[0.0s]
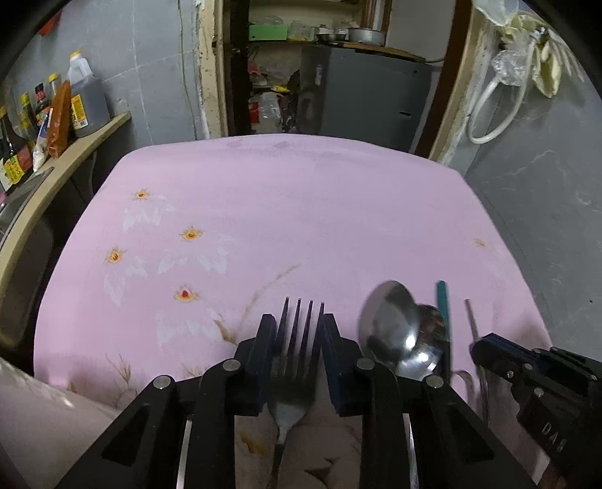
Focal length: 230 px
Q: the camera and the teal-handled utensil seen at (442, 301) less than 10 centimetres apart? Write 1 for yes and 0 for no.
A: 0
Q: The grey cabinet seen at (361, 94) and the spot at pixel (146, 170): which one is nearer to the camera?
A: the spot at pixel (146, 170)
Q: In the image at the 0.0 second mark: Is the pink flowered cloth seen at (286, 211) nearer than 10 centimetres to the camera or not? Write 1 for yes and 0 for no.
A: 0
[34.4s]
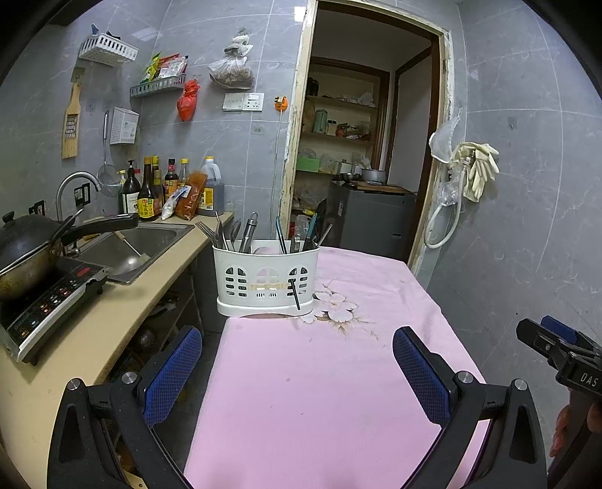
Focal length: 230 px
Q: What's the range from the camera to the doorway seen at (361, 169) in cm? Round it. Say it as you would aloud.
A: one hundred sixty-two centimetres
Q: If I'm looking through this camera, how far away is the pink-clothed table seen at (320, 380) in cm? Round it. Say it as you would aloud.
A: thirty-one centimetres
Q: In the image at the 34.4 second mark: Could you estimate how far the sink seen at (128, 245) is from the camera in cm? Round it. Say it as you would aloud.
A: seventy centimetres
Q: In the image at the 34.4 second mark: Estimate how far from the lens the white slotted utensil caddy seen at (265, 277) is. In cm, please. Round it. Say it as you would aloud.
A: thirty-nine centimetres
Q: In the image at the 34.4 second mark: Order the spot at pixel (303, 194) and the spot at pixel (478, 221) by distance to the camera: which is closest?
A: the spot at pixel (478, 221)
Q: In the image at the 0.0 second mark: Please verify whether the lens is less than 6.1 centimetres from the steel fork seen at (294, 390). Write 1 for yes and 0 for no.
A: 0
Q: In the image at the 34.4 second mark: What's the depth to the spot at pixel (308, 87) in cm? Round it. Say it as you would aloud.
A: one hundred seventy-four centimetres
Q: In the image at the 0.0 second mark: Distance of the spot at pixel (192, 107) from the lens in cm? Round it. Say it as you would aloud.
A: forty-four centimetres
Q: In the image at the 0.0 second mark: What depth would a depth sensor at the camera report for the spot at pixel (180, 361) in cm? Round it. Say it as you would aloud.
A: eleven centimetres
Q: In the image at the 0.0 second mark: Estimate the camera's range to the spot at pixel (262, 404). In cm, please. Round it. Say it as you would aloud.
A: seven centimetres
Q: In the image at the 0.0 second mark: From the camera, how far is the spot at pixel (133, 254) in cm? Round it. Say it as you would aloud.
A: fourteen centimetres
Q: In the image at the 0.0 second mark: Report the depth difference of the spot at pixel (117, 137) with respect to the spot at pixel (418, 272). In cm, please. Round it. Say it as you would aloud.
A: twenty-seven centimetres
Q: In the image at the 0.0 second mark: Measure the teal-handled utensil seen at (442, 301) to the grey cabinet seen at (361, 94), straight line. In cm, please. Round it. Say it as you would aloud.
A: ninety-four centimetres
